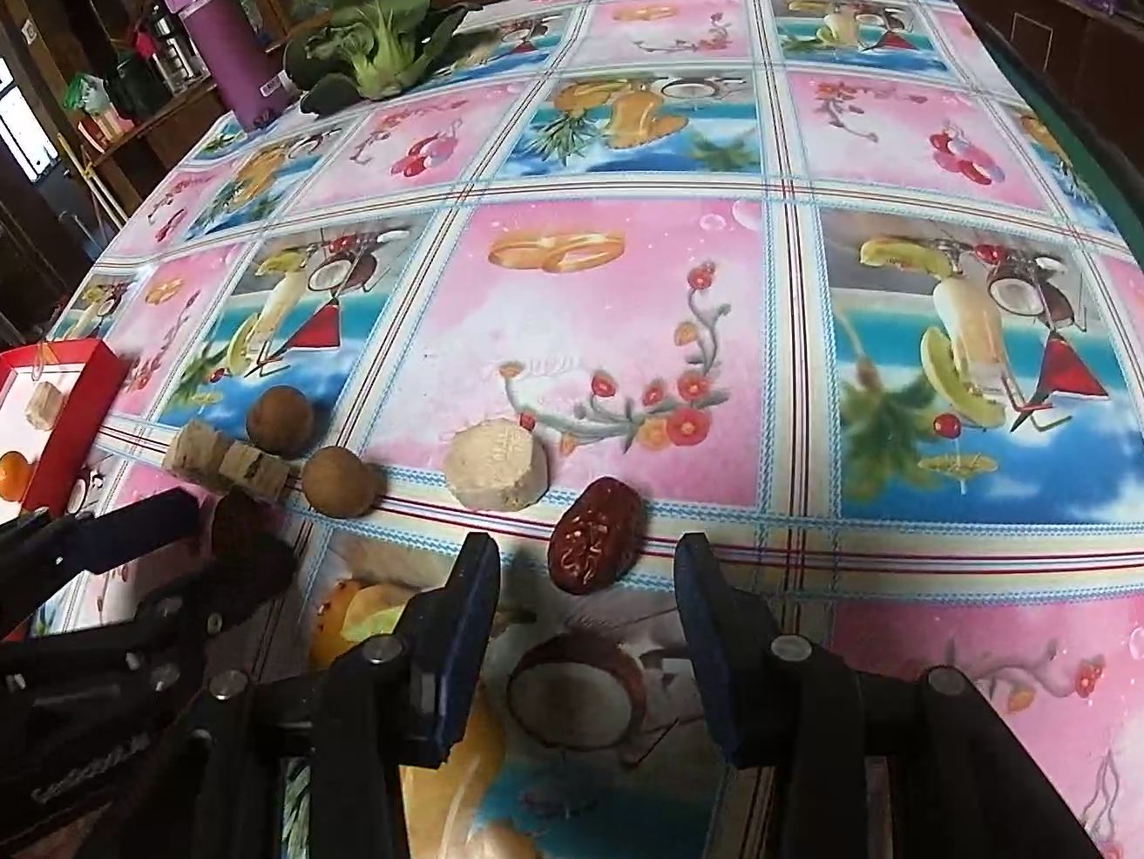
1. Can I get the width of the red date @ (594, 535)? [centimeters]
That'd be about 2.0 cm.
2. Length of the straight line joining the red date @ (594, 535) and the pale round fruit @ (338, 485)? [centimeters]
That's roughly 7.2 cm.
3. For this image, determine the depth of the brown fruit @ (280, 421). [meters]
About 0.152 m.
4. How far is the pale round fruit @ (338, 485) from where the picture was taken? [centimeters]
Estimated at 13.6 cm.
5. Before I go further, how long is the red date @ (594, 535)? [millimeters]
It's 29 mm long.
